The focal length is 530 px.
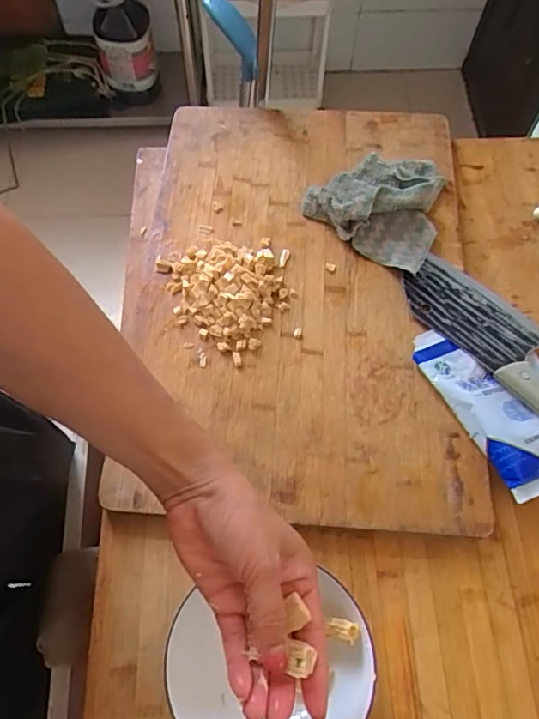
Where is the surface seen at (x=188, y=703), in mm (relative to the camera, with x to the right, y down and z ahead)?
(-56, 236, 356)

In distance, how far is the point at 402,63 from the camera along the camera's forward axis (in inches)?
63.89

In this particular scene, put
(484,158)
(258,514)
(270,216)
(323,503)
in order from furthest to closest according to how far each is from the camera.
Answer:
(484,158) > (270,216) > (323,503) > (258,514)

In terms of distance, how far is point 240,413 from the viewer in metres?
0.48

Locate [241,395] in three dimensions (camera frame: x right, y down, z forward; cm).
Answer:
(-2.7, 3.4, 49.6)

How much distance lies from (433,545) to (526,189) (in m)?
0.43

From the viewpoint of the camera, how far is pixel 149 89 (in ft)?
4.90

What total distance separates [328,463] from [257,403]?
3.33 inches

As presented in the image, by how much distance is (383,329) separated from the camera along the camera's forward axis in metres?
0.53

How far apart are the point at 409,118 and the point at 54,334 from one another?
0.55 m

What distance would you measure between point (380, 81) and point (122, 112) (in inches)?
31.72

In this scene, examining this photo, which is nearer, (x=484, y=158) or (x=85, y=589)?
(x=85, y=589)

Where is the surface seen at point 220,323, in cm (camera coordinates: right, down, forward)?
(-4.9, -3.6, 51.6)

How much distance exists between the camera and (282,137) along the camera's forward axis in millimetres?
639

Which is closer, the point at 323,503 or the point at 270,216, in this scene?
the point at 323,503

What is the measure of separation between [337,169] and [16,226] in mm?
447

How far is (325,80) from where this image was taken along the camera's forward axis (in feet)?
5.54

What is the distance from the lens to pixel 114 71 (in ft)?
4.74

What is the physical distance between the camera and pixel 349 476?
18.17 inches

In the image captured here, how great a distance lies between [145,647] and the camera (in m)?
0.42

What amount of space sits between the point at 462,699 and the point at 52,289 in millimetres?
418

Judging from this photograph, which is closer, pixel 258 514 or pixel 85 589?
pixel 258 514

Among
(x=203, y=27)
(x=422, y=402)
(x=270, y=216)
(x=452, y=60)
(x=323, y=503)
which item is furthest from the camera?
(x=452, y=60)
